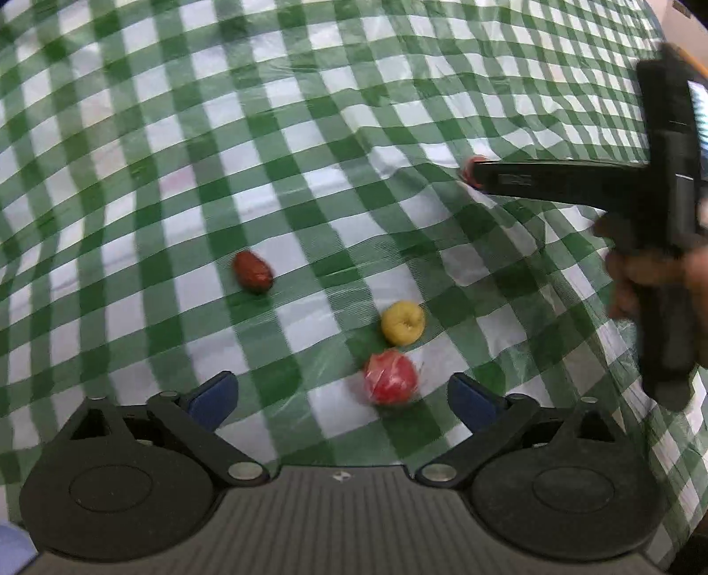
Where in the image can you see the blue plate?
[13, 549]

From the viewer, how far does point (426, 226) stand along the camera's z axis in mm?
246

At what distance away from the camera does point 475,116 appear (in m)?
0.307

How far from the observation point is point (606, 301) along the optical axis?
21.7 cm

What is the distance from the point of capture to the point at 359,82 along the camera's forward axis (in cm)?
29.6

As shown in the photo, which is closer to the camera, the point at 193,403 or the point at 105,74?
the point at 193,403

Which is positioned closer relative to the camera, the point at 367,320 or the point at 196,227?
the point at 367,320

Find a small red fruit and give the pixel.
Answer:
(467, 175)

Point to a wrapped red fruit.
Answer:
[392,382]

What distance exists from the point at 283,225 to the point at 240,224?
3.4 cm

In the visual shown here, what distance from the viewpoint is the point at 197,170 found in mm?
266

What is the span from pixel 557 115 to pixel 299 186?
1.223 feet

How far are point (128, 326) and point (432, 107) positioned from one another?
0.350 metres

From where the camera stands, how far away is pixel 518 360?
19.4 cm

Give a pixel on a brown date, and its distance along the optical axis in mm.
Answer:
(252,272), 204 mm

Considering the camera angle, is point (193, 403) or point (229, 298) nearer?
point (193, 403)

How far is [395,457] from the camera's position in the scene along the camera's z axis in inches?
6.47

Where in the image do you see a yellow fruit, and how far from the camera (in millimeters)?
(402,322), 193 millimeters

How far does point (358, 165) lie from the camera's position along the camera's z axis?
0.903ft

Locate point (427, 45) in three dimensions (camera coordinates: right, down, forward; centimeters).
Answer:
(9.7, -29.2, 29.3)

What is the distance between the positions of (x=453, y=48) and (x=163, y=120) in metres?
0.338

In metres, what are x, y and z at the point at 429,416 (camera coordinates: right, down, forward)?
(0.048, 0.068, 0.172)
